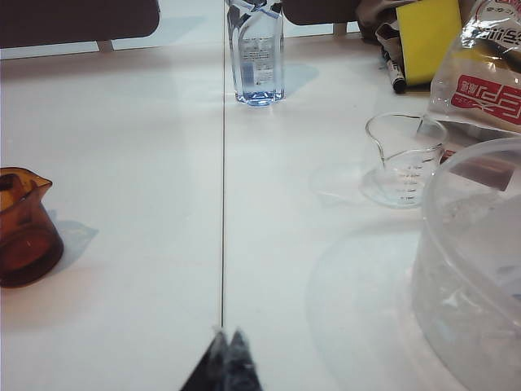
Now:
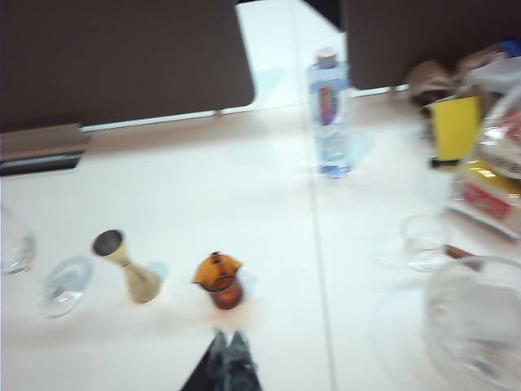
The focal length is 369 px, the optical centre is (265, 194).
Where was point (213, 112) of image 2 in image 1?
[99, 45]
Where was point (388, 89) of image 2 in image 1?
[334, 27]
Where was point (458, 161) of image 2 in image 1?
[434, 82]
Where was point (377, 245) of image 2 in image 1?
[322, 177]
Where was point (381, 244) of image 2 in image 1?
[328, 176]
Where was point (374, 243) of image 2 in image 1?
[318, 176]
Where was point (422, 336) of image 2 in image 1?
[413, 313]
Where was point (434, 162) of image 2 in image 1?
[399, 86]
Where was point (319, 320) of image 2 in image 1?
[208, 293]
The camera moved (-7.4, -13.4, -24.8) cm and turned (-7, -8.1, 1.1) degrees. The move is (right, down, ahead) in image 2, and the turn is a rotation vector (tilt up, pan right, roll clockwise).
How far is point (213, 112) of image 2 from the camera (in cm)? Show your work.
Same point in image 1: (99, 45)
Lens distortion: small
Without the rotation = (99, 45) rotated by (7, 8.1, -1.1) degrees = (148, 2)
Shift in y = 2 - 112 = -110 px
Pixels from centre = 2 - 194 = -192 px
Depth = (focal length * move down - pixels from centre * move ahead) / shift = (369 * (-13.4) - (-192) * (-24.8)) / (-110) = (-4944.6 - 4761.6) / (-110) = -9706.2 / (-110) = 88.2 cm
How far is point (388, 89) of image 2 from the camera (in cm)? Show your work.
Same point in image 1: (334, 27)
Lens distortion: small
Without the rotation = (334, 27) rotated by (7, 8.1, -1.1) degrees = (393, -41)
Shift in y = -41 - 89 = -130 px
Pixels from centre = -41 - 194 = -235 px
Depth = (focal length * move down - pixels from centre * move ahead) / shift = (369 * (-13.4) - (-235) * (-24.8)) / (-130) = (-4944.6 - 5828) / (-130) = -10772.6 / (-130) = 82.9 cm
